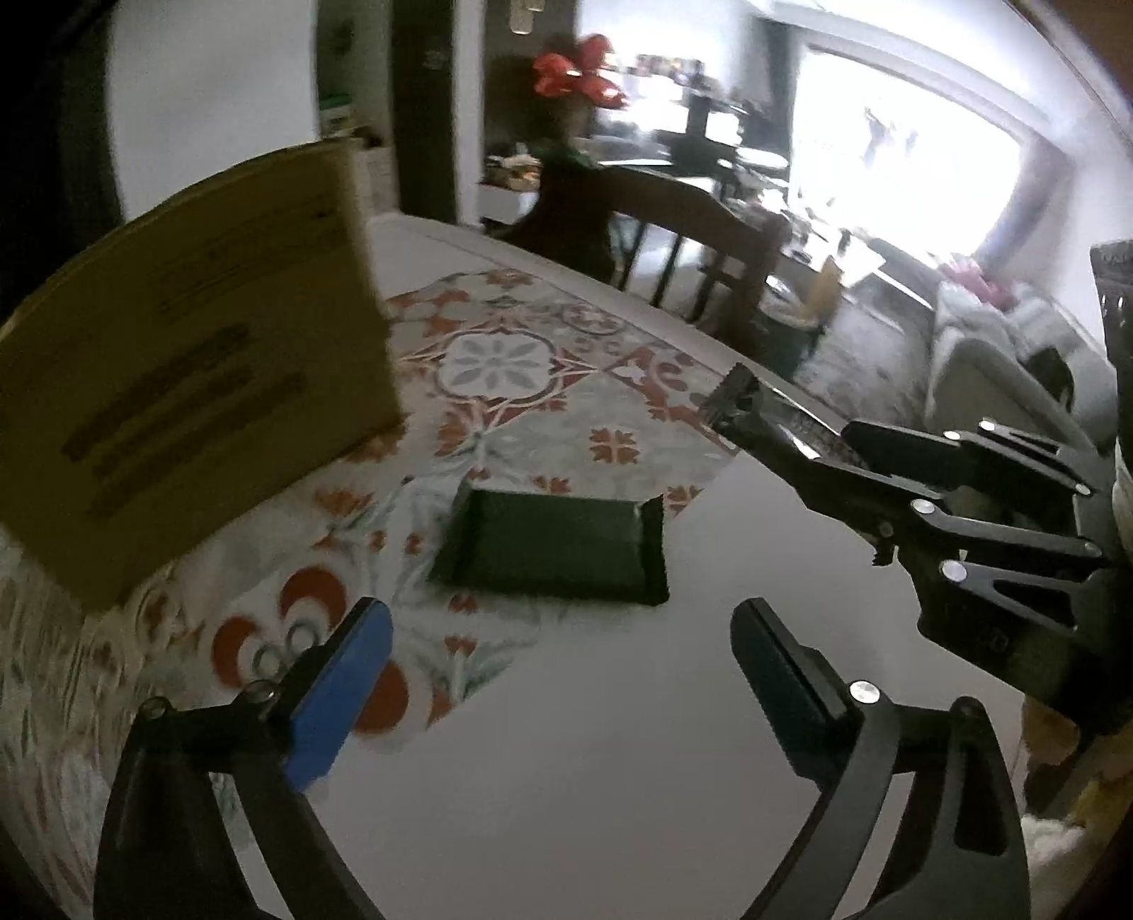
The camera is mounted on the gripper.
| est. length of the green packet near (505, 541) | 9 centimetres. |
| camera depth of the cardboard box near (206, 356) | 12 centimetres. |
| real distance the green packet near (505, 541) to the cardboard box near (206, 356) | 15 centimetres. |
